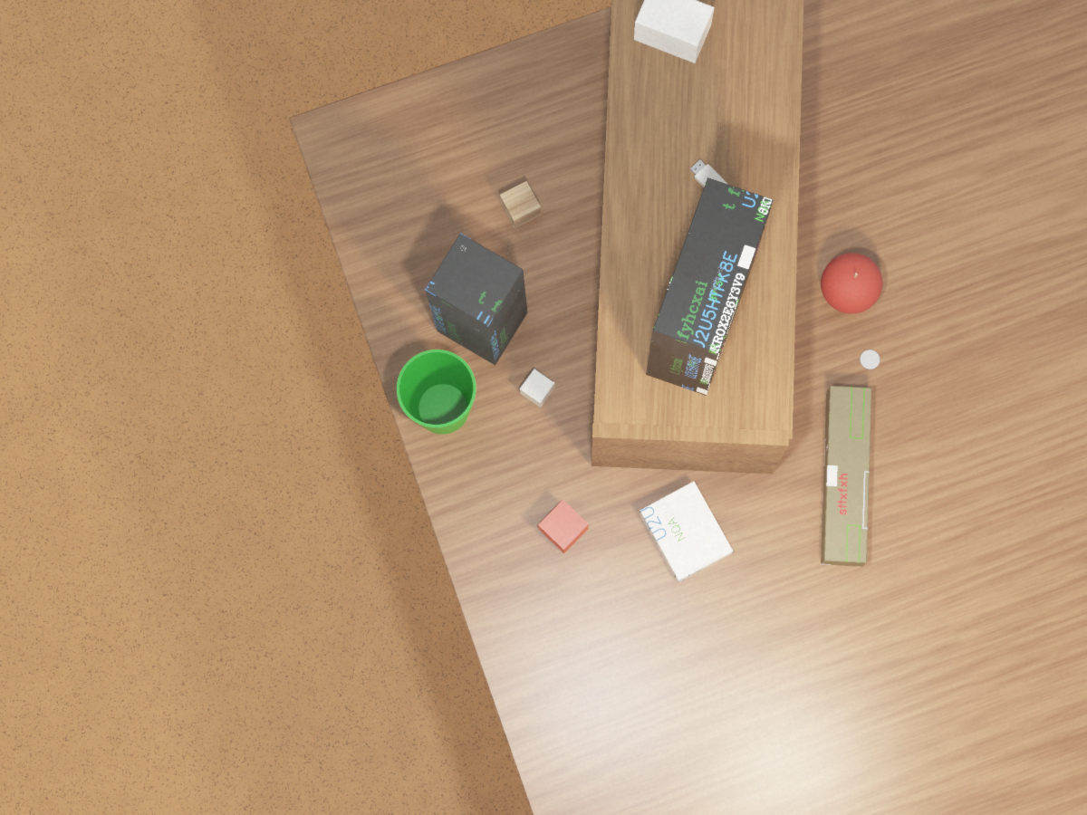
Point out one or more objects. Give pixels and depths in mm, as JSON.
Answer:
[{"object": "block", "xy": [537, 388], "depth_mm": 2355}]

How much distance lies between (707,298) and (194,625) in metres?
1.436

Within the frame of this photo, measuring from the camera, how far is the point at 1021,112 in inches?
95.71

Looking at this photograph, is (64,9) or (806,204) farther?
(64,9)

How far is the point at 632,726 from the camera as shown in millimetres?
2314

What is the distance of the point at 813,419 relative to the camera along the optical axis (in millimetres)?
2371

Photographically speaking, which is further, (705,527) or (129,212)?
(129,212)

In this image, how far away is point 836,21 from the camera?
245.4 centimetres

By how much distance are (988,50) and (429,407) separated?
744mm

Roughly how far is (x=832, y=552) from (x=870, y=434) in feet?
0.442

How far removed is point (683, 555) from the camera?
7.604 feet

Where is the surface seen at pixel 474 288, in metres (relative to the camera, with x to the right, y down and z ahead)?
(-0.070, -0.120, 2.202)

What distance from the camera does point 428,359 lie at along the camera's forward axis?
2.294 m

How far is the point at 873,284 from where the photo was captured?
234.1 cm

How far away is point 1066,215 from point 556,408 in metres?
0.604

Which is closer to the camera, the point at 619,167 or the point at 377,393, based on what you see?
the point at 619,167

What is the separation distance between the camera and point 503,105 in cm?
244.2

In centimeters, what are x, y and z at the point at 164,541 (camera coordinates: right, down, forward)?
(-56.1, 19.8, 322.4)
